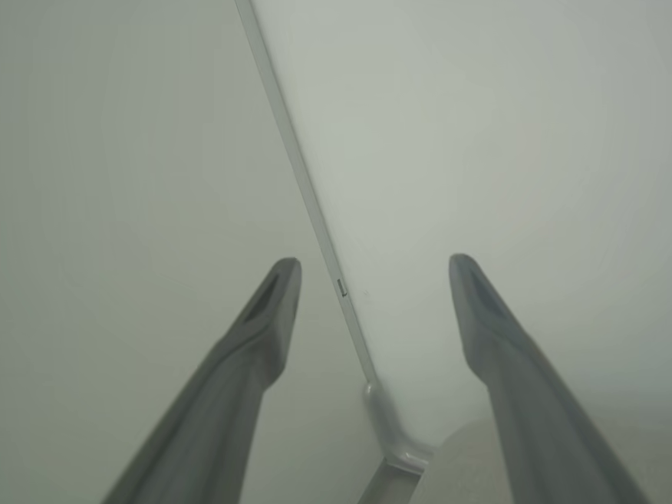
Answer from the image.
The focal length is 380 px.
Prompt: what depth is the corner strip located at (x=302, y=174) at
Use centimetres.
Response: I'd estimate 66.5 cm.

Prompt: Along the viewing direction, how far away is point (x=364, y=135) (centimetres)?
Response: Maybe 57.7 cm.

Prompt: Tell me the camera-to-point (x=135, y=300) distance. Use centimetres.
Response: 47.7 cm or so.

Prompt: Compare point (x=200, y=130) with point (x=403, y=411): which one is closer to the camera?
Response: The closer one is point (x=200, y=130).

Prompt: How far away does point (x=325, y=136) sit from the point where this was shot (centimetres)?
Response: About 62.2 cm from the camera.

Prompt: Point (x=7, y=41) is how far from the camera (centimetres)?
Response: It's about 39.4 cm away.

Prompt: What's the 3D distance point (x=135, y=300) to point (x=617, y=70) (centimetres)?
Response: roughly 60.7 cm

